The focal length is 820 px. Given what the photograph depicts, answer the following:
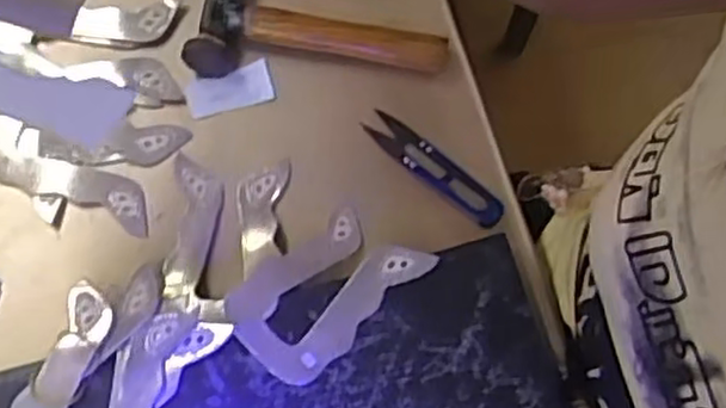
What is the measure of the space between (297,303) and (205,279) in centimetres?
5.9

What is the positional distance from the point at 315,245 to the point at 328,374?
78 millimetres

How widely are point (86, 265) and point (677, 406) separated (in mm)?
333

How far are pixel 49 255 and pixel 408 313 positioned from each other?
0.694 feet

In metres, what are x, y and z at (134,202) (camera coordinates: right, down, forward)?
(-0.136, -0.001, 0.490)

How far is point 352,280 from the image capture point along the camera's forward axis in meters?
0.456

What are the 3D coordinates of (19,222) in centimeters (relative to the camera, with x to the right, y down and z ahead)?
(-20.3, 1.1, 48.4)

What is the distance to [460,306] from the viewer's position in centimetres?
45.8

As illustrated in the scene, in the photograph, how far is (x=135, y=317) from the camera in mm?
443

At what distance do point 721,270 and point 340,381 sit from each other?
22.9cm

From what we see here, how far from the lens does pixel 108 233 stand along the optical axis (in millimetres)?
484

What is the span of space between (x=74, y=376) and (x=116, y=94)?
161 mm

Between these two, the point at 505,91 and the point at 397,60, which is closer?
the point at 397,60

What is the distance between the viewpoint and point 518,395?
1.462ft

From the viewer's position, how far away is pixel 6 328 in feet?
1.516

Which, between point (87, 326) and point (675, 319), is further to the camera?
point (87, 326)

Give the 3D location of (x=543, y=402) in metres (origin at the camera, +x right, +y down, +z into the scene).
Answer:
(0.099, 0.108, 0.446)

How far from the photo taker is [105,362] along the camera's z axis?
0.435 metres

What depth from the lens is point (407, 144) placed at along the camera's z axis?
1.672 ft

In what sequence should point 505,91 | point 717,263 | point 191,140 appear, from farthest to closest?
point 505,91 > point 191,140 > point 717,263

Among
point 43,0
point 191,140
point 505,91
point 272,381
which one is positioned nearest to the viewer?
point 43,0

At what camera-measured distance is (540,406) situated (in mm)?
445
